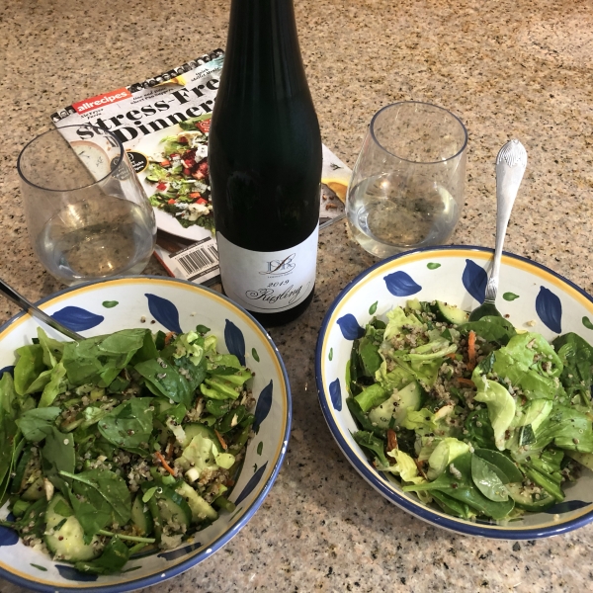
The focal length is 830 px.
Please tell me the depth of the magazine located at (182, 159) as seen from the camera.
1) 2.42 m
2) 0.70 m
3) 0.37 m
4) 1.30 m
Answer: 2
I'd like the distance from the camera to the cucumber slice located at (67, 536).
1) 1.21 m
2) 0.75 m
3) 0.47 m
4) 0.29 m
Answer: 3
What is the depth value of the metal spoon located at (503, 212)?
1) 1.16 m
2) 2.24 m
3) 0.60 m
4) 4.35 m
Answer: 3
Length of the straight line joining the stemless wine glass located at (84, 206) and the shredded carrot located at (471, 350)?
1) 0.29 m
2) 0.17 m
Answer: 1
